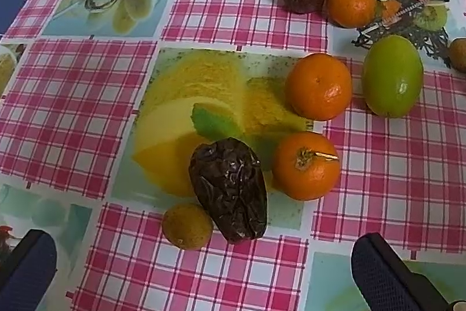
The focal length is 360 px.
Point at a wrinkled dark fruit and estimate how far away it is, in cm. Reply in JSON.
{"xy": [225, 171], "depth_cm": 17.1}
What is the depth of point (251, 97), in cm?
22.2
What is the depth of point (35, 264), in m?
0.085
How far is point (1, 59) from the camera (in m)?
0.287
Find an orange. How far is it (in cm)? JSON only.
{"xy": [318, 85], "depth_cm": 18.5}
